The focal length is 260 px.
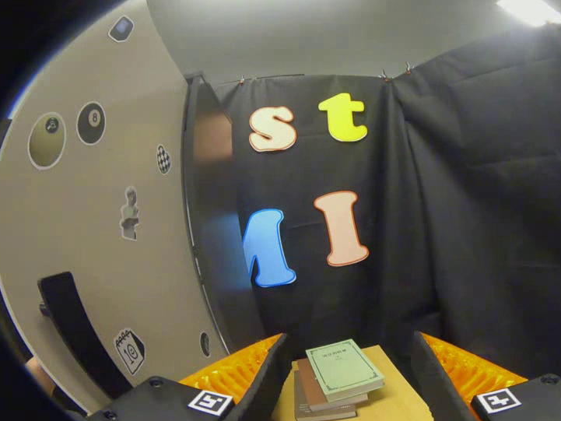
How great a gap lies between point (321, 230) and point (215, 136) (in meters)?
0.524

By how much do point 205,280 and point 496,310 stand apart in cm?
73.8

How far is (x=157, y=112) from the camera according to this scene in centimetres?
29.2

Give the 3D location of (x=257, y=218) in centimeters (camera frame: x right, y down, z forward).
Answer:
(-7.7, 2.8, 84.3)

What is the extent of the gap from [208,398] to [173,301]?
245mm

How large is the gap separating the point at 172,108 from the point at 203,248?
25.4cm

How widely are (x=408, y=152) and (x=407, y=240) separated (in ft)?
1.261

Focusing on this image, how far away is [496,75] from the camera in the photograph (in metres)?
0.450

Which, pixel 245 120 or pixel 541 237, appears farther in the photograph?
pixel 245 120

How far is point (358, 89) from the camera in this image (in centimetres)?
97.8

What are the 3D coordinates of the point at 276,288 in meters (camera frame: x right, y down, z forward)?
(-0.022, 0.293, 0.807)

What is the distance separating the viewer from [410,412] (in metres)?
0.346

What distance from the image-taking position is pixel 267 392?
8.8cm

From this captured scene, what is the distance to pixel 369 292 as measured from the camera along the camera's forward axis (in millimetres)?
830

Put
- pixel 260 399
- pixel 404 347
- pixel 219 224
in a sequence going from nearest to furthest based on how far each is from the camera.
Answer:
pixel 260 399, pixel 219 224, pixel 404 347

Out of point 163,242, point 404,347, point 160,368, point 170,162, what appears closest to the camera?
point 160,368

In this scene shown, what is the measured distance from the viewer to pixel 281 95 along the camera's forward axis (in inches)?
37.91

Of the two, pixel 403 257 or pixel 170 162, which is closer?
pixel 170 162

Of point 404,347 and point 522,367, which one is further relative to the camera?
point 404,347

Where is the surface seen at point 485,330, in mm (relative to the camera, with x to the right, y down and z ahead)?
(577, 397, 460)

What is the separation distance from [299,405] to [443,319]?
57.1 centimetres

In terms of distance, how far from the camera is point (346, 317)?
0.806 metres

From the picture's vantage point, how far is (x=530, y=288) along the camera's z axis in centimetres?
36.0
